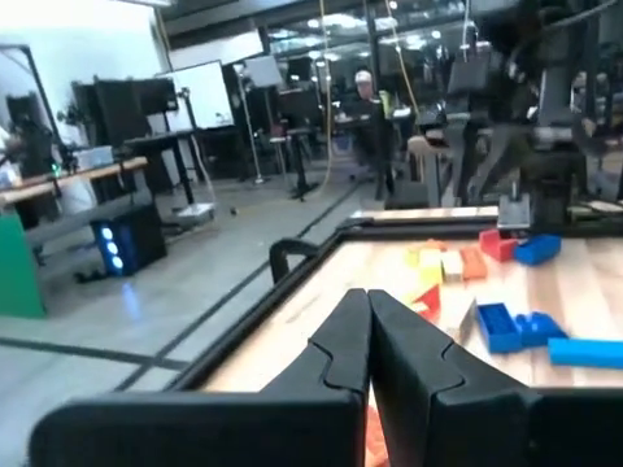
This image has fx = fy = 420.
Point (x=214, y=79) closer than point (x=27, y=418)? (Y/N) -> N.
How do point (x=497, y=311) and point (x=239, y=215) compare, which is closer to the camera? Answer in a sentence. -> Looking at point (x=497, y=311) and point (x=239, y=215), what sits nearer the lens is point (x=497, y=311).
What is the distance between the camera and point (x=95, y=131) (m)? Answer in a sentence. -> From where the picture was taken, point (x=95, y=131) is about 3.77 m away.
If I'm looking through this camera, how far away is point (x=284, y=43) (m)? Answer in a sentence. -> Point (x=284, y=43) sits 4.98 m from the camera.
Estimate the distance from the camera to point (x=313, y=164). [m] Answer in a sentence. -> From the look of it, point (x=313, y=164) is 5.31 m from the camera.
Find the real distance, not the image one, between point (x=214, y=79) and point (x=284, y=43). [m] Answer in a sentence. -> The Euclidean distance from point (x=214, y=79) to point (x=284, y=43) measures 0.94 m.
